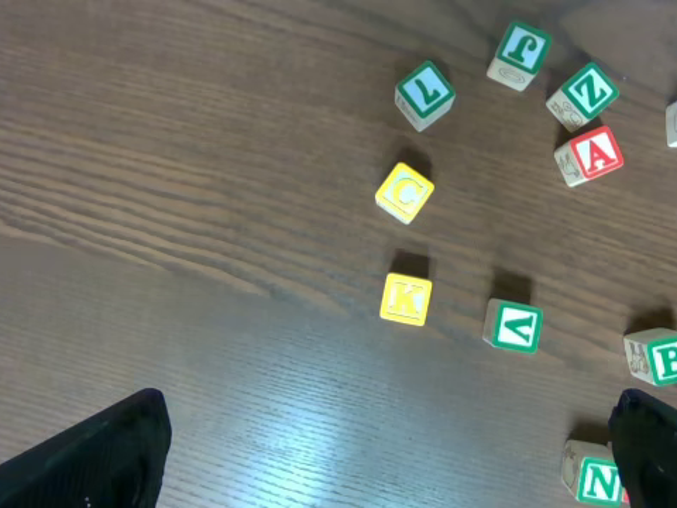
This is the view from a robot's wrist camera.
end effector tip to the yellow-faced cube near column 405, row 191 distance	22.3 cm
